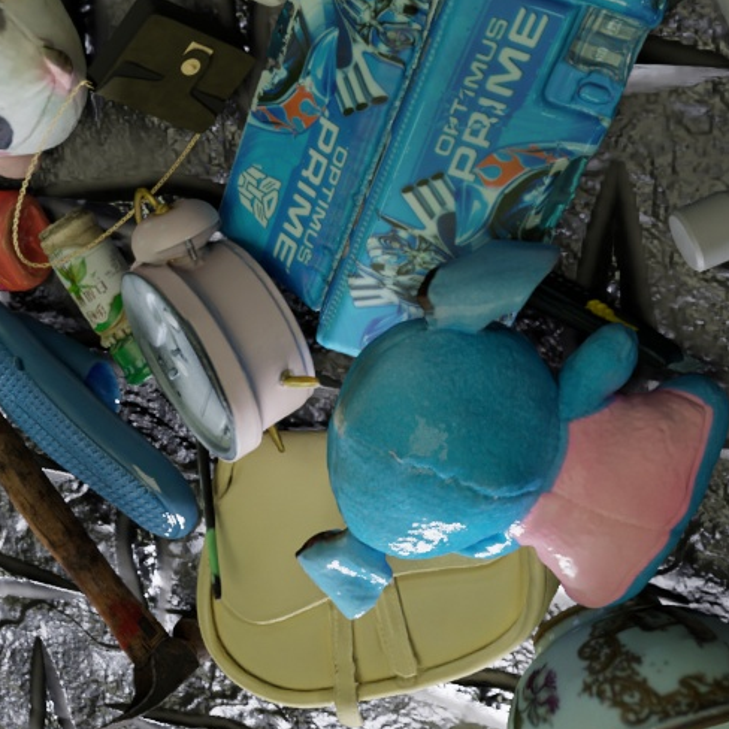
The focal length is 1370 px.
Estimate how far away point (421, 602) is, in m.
0.739
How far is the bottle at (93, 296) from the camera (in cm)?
82.5
